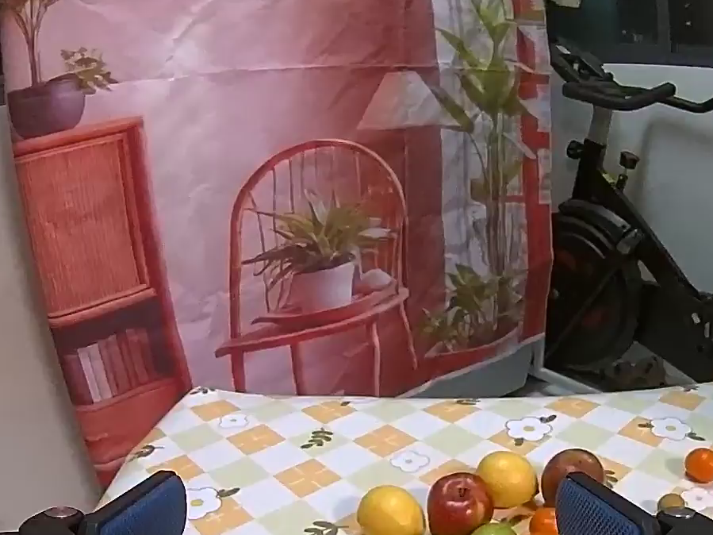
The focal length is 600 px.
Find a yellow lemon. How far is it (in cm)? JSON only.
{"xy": [391, 520], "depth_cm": 50.2}
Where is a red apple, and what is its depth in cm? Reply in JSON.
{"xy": [458, 505], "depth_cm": 49.6}
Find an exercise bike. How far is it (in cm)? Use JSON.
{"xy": [620, 290], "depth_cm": 152.4}
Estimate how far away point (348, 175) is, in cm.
113.3
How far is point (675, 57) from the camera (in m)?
1.519
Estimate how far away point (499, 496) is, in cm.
54.5
